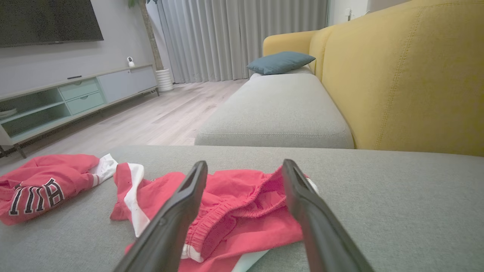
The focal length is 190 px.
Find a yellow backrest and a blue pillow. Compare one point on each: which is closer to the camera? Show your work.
Yellow backrest: at (399, 65), depth ≈ 41.3 cm
Blue pillow: at (278, 63), depth ≈ 155.5 cm
Comparison: 41.3 < 155.5
Closer: yellow backrest
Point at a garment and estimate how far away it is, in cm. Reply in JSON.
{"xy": [244, 224], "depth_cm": 24.0}
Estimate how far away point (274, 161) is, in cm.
39.1
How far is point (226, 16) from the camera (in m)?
3.243
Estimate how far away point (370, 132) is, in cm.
52.6
